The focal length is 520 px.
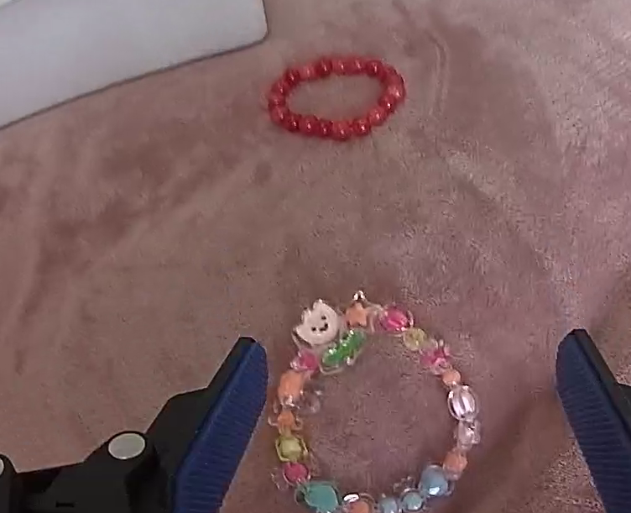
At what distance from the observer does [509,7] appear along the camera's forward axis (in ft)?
0.895

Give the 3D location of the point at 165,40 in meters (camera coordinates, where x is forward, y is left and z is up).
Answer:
(0.293, 0.098, 0.130)

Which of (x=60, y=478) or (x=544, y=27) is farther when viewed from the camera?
(x=544, y=27)

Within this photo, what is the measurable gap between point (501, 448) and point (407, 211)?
101 millimetres

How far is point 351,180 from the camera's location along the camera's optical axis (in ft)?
0.739

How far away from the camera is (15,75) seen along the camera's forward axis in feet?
0.924

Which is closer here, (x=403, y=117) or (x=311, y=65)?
(x=403, y=117)

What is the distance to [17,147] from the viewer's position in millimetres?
287

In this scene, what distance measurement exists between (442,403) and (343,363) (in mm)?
37

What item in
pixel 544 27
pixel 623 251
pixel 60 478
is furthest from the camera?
pixel 544 27

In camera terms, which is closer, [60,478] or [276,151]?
[60,478]

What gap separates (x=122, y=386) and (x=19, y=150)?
18.4 centimetres

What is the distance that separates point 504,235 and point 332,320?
7.5 cm

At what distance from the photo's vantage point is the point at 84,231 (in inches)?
9.72

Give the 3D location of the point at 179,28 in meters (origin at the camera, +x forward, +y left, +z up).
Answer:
(0.288, 0.089, 0.135)

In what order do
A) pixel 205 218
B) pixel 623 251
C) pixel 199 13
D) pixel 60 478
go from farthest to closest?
1. pixel 199 13
2. pixel 205 218
3. pixel 623 251
4. pixel 60 478

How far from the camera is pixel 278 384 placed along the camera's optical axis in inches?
7.02

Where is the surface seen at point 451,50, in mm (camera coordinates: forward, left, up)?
(261, -73, 113)

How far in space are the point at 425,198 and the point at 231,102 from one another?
0.130m

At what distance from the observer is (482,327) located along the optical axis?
17.8cm

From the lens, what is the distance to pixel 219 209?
235 mm

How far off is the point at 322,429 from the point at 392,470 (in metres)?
0.027

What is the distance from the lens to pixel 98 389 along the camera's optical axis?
194mm
